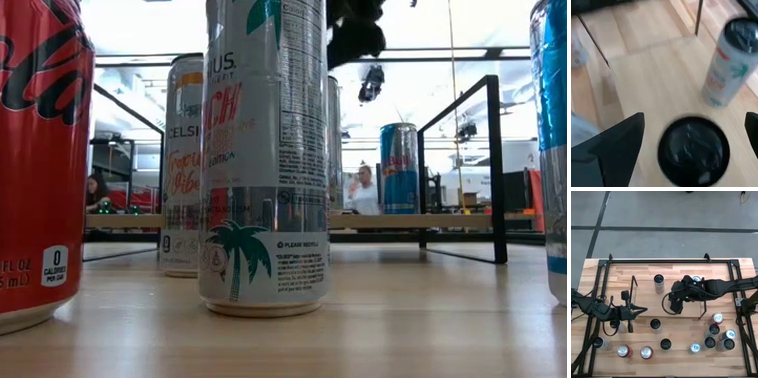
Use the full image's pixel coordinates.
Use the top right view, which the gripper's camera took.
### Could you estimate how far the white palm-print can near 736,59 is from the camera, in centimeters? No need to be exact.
18 cm, roughly.

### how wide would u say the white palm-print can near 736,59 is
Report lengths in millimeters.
About 50 mm across.

